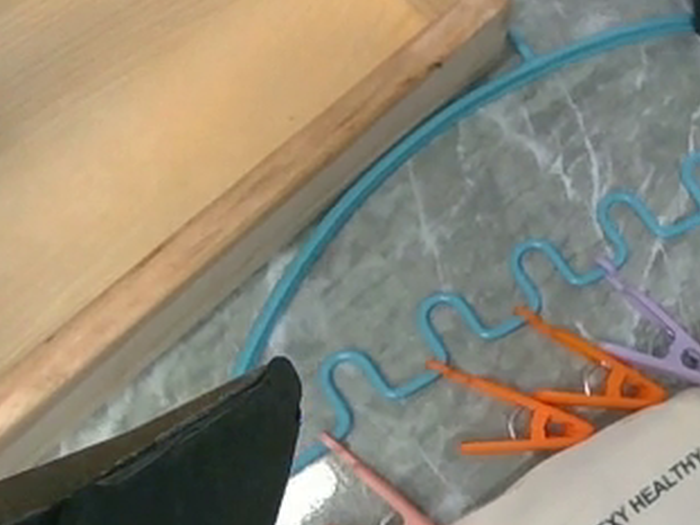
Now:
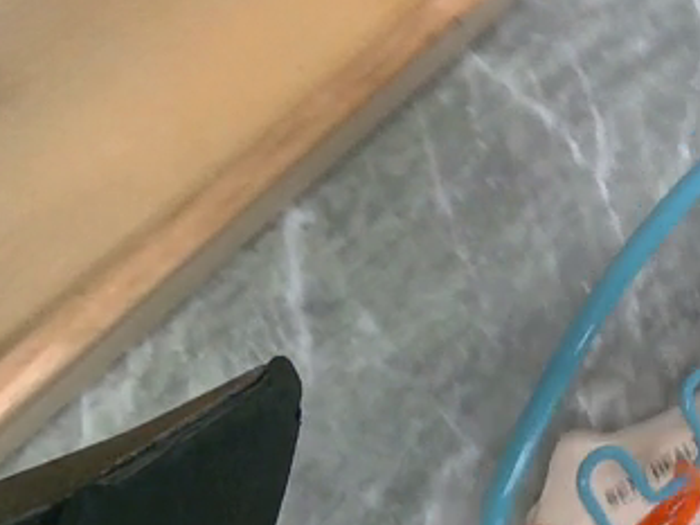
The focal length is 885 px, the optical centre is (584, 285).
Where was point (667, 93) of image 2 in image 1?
[666, 125]
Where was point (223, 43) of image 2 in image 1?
[212, 91]
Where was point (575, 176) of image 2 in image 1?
[568, 212]
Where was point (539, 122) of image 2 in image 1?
[530, 158]
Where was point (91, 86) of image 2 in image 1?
[82, 136]
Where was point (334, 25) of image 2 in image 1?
[321, 69]
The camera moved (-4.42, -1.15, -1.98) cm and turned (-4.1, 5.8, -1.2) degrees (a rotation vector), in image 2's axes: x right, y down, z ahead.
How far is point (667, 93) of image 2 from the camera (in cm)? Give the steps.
In image 1: (666, 125)
Lens distortion: small
Corrected for the turn = (666, 125) rotated by (4.1, -5.8, 1.2) degrees = (581, 60)
Disparity in x = 581 - 667 = -86 px
Pixels from centre = 581 - 584 = -3 px
Depth = (focal length * move right - pixels from centre * move ahead) / disparity = (885 * (-4.42) - (-3) * (-1.98)) / (-86) = (-3911.7 - 5.94) / (-86) = -3917.64 / (-86) = 45.6 cm
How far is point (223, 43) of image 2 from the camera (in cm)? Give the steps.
In image 1: (212, 91)
Lens distortion: small
Corrected for the turn = (212, 91) rotated by (4.1, -5.8, 1.2) degrees = (98, 2)
Disparity in x = 98 - 223 = -125 px
Pixels from centre = 98 - 584 = -486 px
Depth = (focal length * move right - pixels from centre * move ahead) / disparity = (885 * (-4.42) - (-486) * (-1.98)) / (-125) = (-3911.7 - 962.28) / (-125) = -4873.98 / (-125) = 39.0 cm
